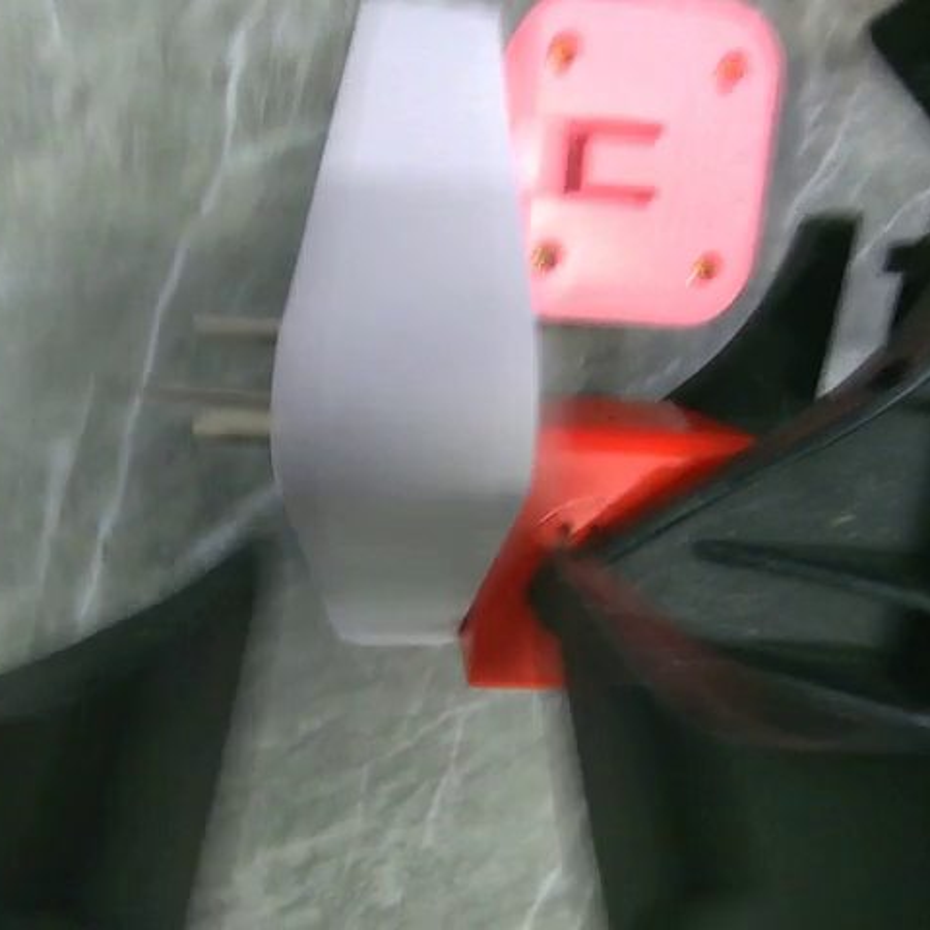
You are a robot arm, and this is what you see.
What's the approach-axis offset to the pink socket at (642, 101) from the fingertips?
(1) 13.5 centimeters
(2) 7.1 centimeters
(2) 7.1 centimeters
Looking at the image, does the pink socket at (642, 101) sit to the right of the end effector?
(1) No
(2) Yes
(2) Yes
